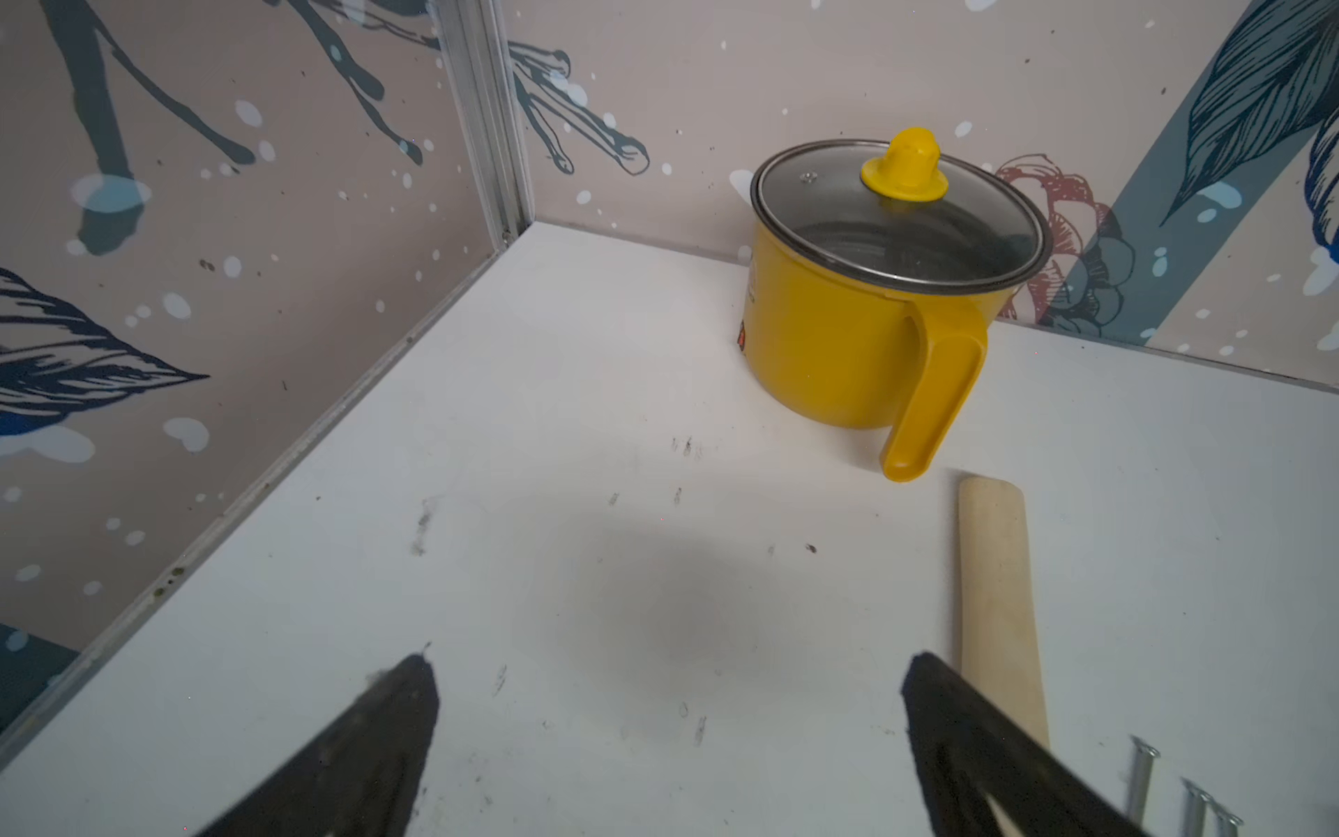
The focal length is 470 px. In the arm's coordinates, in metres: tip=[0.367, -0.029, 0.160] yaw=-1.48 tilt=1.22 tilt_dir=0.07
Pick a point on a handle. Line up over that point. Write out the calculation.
Handle: pixel (996, 602)
Spot straight below the gripper: (648, 781)
Offset right in the picture ≈ 0.175 m
Offset up in the picture ≈ 0.068 m
Picture right, in the arm's axes = (cos(yaw), sin(yaw)) = (cos(-1.48), sin(-1.48)) = (0.091, -0.996)
Picture up, in the arm's axes = (-sin(yaw), cos(yaw)) = (0.996, 0.091)
Move = offset right × picture right + offset up × picture up = 0.175 × (0.091, -0.996) + 0.068 × (0.996, 0.091) = (0.084, -0.168) m
Target = tip + move = (0.367, -0.029) + (0.084, -0.168) = (0.451, -0.197) m
Length of the move = √(0.084² + (-0.168)²) = 0.188 m
Already lined up (within 0.02 m)? 0.188 ≥ 0.02, so no
